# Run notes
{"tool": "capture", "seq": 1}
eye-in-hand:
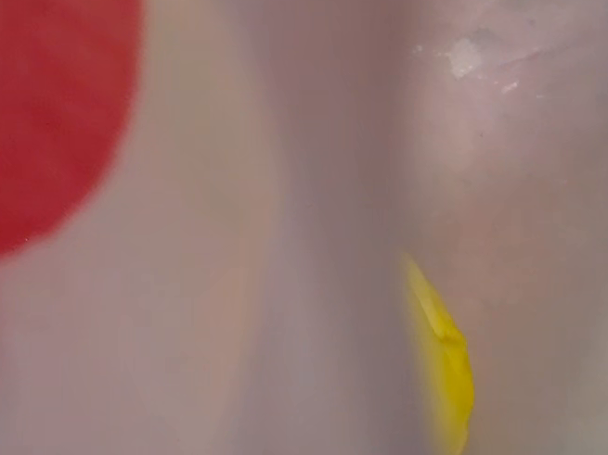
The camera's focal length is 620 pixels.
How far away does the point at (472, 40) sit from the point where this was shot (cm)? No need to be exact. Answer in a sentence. Seen from the camera, the point at (472, 40) lies at a depth of 20cm.
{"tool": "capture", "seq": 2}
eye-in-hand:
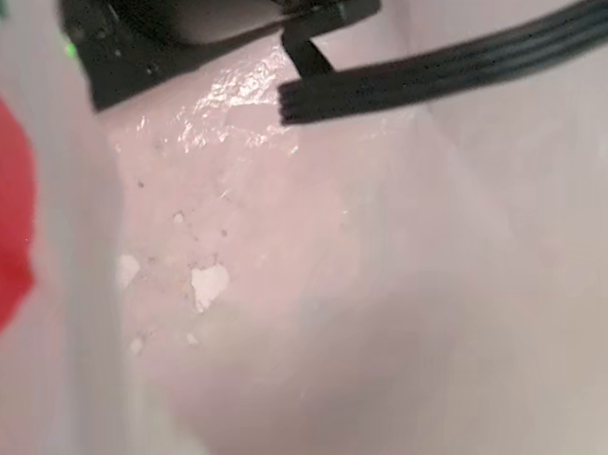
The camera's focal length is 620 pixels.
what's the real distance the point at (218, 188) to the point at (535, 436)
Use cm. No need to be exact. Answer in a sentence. In the real scene, the point at (218, 188) and the point at (535, 436) are separated by 13cm, point to point.
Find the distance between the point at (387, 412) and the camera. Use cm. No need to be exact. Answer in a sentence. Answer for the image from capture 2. The distance from the camera to the point at (387, 412) is 23cm.
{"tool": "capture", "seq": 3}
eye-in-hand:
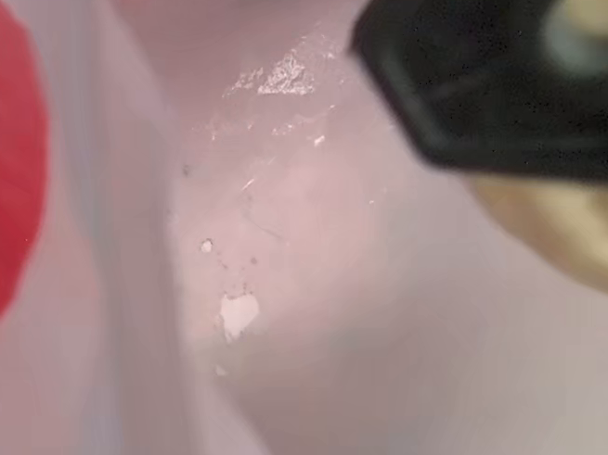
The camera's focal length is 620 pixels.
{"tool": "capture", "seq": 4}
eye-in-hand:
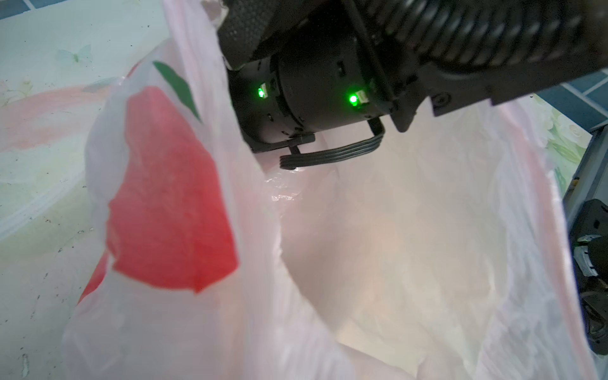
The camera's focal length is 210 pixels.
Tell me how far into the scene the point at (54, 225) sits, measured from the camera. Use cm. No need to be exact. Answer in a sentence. The photo places the point at (54, 225) at a depth of 21cm.
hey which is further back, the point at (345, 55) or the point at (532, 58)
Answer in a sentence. Depth comparison of the point at (345, 55) and the point at (532, 58): the farther is the point at (345, 55).
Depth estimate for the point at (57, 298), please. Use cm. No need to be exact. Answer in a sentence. The point at (57, 298) has a depth from the camera of 19cm.
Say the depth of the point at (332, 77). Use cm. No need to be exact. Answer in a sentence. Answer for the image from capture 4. The camera sees the point at (332, 77) at a depth of 10cm.
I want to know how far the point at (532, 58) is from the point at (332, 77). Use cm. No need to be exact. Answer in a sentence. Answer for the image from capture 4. Measured point to point, the point at (532, 58) and the point at (332, 77) are 6cm apart.
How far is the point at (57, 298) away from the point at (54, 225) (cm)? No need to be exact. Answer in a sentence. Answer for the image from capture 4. The distance of the point at (57, 298) from the point at (54, 225) is about 7cm.
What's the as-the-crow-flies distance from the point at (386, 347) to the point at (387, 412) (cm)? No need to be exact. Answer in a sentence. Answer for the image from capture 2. The point at (386, 347) and the point at (387, 412) are 2cm apart.
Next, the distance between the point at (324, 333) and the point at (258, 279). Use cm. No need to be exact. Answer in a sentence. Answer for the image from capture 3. The distance separating the point at (324, 333) and the point at (258, 279) is roughly 3cm.
